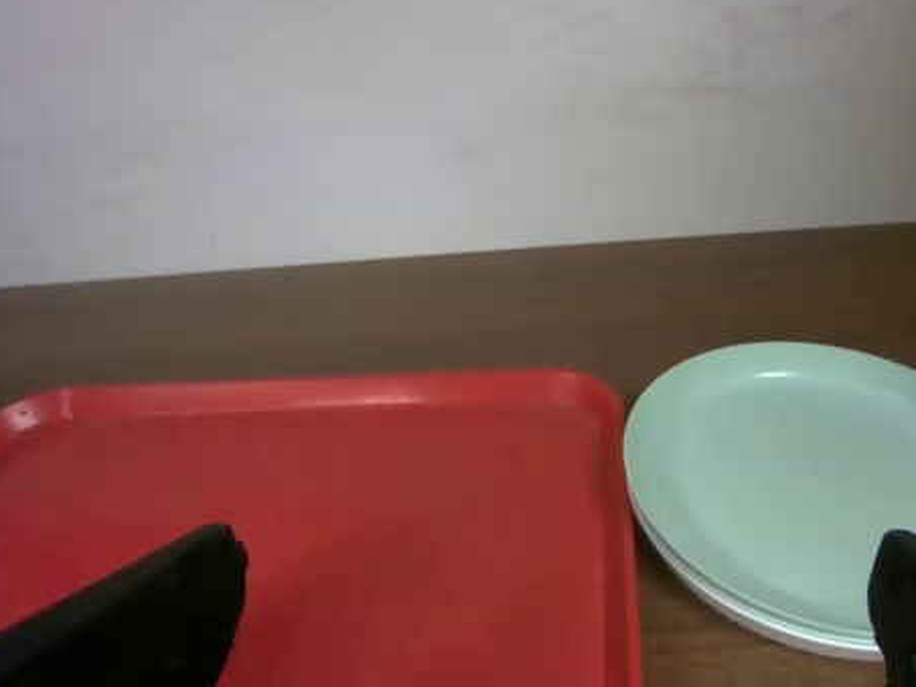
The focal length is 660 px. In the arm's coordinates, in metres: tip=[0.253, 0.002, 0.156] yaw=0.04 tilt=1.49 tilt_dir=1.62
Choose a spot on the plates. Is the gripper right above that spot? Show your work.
Plates: pixel (833, 473)
Going straight down, the gripper lands: below the picture
Gap right in the picture ≈ 0.124 m
Gap up in the picture ≈ 0.180 m
Picture right, in the arm's axes = (cos(yaw), sin(yaw)) = (cos(0.04), sin(0.04)) = (0.999, 0.040)
Picture up, in the arm's axes = (-sin(yaw), cos(yaw)) = (-0.040, 0.999)
Move = gap right × picture right + gap up × picture up = 0.124 × (0.999, 0.040) + 0.180 × (-0.040, 0.999) = (0.117, 0.185) m
New position = tip + move = (0.253, 0.002) + (0.117, 0.185) = (0.370, 0.187) m
Length of the move = √(0.117² + 0.185²) = 0.219 m
Lined up (within 0.02 m)? 0.219 ≥ 0.02, so no
